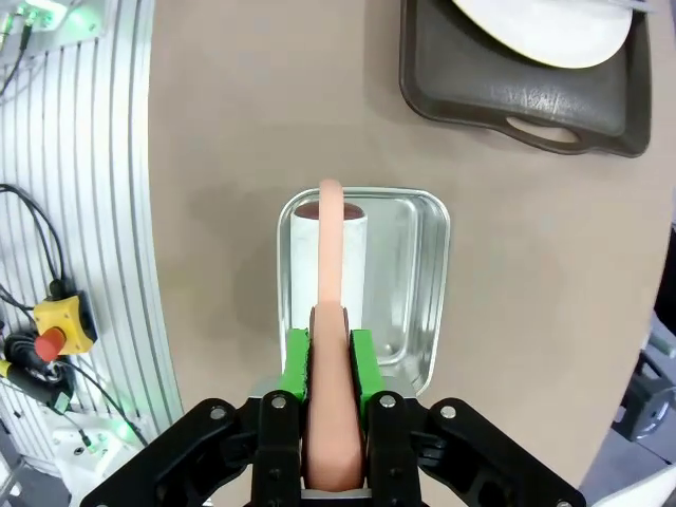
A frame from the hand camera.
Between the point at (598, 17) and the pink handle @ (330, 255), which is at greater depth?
The point at (598, 17) sits farther back.

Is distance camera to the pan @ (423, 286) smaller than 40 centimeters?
yes

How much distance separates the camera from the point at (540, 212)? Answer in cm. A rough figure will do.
34 centimeters from the camera.

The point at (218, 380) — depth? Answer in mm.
Approximately 361 millimeters.

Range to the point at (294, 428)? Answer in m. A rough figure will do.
About 0.09 meters.

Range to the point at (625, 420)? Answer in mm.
Close to 1169 millimeters.

